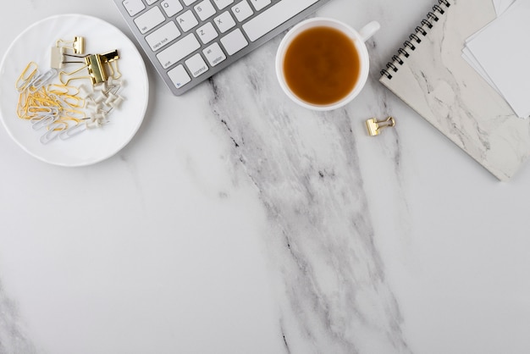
The keyboard key at (178, 51) and the cup of tea at (323, 63) are 5.5 inches apart.
The gold binder clip at (91, 69) lies at roughly 25.8 inches from the camera.
The camera sees the keyboard key at (178, 51) at a depth of 25.9 inches.
The picture puts the white ceramic mug at a depth of 24.8 inches.
Along the camera's viewing axis, the cup of tea is 25.2 inches out.
